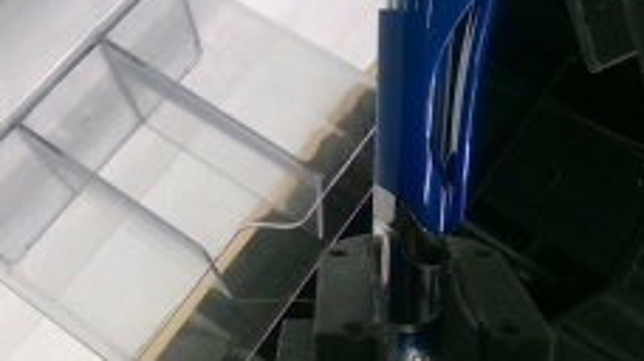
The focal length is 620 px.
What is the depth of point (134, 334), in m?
0.18
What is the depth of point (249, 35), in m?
0.21
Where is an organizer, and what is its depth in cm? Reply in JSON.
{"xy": [162, 190], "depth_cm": 19.5}
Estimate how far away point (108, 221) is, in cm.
19.1
